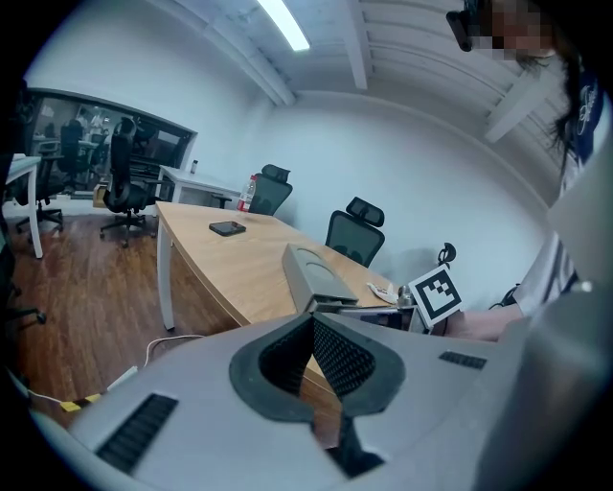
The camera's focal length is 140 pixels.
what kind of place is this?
it's an office-like room with white walls and a wooden floor.

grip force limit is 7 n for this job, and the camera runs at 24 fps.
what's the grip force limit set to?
7 n

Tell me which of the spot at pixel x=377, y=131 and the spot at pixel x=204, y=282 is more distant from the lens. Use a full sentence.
Of the pair the spot at pixel x=377, y=131 and the spot at pixel x=204, y=282, the one farther out is the spot at pixel x=377, y=131.

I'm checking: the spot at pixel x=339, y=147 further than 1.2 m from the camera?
yes

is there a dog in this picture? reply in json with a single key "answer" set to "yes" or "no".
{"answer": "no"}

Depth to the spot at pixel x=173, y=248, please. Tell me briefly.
The depth of the spot at pixel x=173, y=248 is 1.290 m.

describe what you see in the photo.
a fisheye view past a grey gripper with black ridged pads shows an office with a wooden-topped table, a bottle, a dark flat object, mesh chairs and a person on the right.

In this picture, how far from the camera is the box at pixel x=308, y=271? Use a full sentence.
The estimated depth of the box at pixel x=308, y=271 from the camera is 0.320 m.

